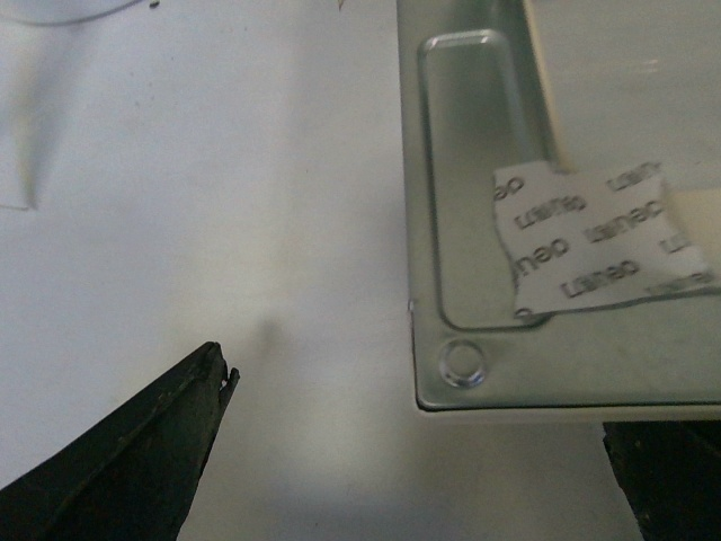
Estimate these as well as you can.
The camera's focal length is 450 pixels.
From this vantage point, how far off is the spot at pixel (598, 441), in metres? 0.097 m
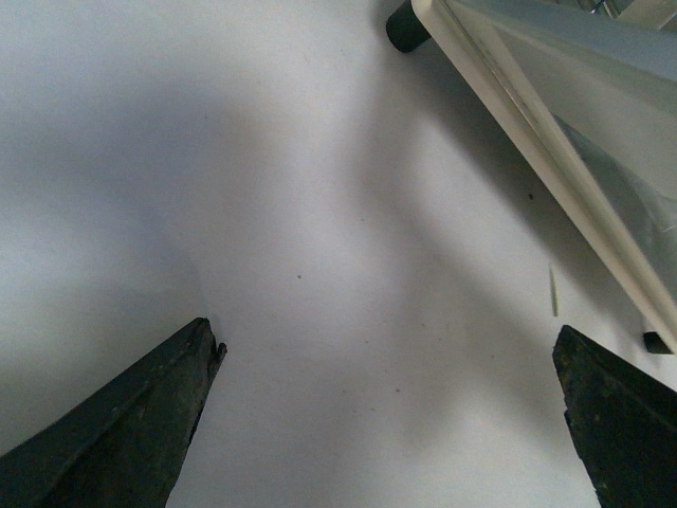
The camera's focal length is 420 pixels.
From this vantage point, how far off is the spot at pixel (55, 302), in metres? 0.084 m
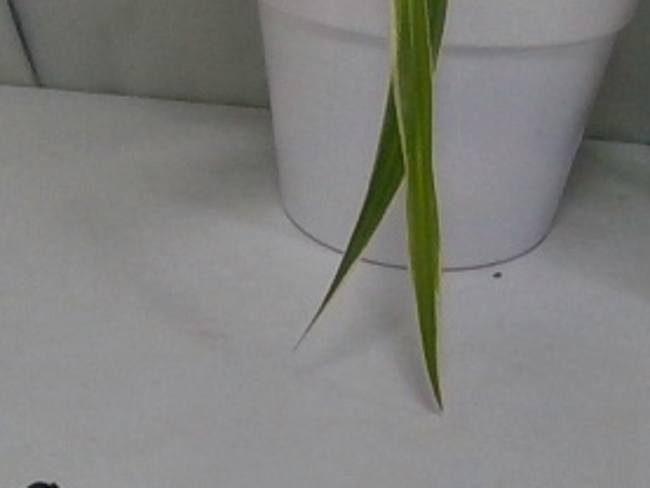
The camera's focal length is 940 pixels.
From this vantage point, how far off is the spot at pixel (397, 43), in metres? 0.293 m
